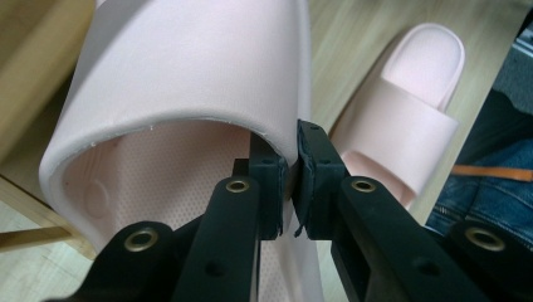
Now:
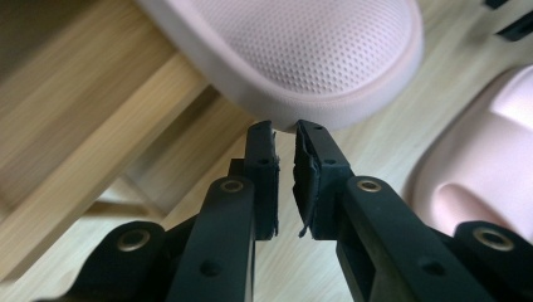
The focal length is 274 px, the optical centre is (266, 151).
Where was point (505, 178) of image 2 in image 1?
[393, 140]
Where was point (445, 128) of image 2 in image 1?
[350, 99]
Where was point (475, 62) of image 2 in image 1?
[371, 30]
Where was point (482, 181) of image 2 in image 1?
[375, 147]
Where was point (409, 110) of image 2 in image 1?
[314, 86]
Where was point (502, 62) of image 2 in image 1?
[394, 27]
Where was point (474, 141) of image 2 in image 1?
[367, 110]
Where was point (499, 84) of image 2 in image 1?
[391, 50]
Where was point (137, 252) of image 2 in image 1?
on the gripper
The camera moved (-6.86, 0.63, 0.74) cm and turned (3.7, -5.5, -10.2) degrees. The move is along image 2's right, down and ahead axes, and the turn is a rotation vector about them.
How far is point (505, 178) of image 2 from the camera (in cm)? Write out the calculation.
In image 1: (393, 140)
Lens distortion: small
With the camera's turn undone = (393, 140) rotated by (-3.7, 5.5, 10.2) degrees = (425, 184)
Shift in x = 425 - 505 = -80 px
Pixels from centre = 425 - 266 = 159 px
Depth = (focal length * move right - pixels from centre * move ahead) / shift = (274 * (-6.86) - 159 * 0.74) / (-80) = (-1879.64 - 117.66) / (-80) = -1997.3 / (-80) = 25.0 cm
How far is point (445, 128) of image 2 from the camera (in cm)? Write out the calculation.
In image 1: (350, 99)
Lens distortion: small
With the camera's turn undone = (350, 99) rotated by (-3.7, 5.5, 10.2) degrees = (385, 134)
Shift in x = 385 - 445 = -60 px
Pixels from centre = 385 - 266 = 119 px
Depth = (focal length * move right - pixels from centre * move ahead) / shift = (274 * (-6.86) - 119 * 0.74) / (-60) = (-1879.64 - 88.06) / (-60) = -1967.7 / (-60) = 32.8 cm
